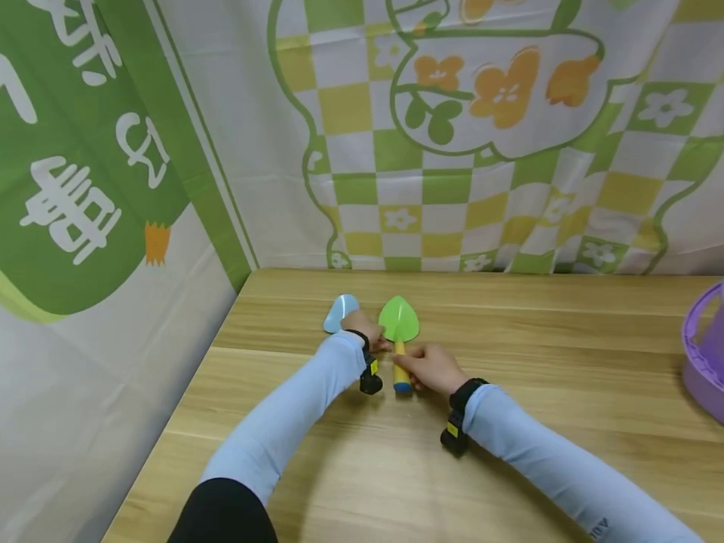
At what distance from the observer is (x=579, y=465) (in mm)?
388

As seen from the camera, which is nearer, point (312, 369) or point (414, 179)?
point (312, 369)

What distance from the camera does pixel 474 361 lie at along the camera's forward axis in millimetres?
616

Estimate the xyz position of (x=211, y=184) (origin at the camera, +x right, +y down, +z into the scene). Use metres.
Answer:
(-0.278, -0.178, 0.659)

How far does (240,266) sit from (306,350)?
0.274m

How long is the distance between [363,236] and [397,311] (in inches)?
6.77

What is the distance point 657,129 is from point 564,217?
0.169 meters

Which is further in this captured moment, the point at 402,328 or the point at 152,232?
the point at 402,328

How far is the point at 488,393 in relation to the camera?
0.447m

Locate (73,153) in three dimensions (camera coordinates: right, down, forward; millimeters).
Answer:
(-343, -156, 409)

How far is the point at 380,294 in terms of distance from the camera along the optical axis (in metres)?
0.738

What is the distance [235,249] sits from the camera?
2.492ft

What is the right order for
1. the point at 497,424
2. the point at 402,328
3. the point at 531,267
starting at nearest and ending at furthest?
the point at 497,424, the point at 402,328, the point at 531,267

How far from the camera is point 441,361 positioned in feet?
1.686

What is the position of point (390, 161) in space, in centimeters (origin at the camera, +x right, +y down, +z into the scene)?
(4.4, -19.1, 58.2)

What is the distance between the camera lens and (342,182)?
61.9 centimetres

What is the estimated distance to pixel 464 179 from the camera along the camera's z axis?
629 mm

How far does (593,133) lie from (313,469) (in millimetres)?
634

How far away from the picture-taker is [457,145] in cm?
54.5

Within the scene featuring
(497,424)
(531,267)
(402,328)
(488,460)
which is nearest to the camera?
(497,424)

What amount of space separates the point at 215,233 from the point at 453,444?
56.2cm

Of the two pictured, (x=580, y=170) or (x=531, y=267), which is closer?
(x=580, y=170)

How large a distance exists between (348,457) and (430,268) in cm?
42.8
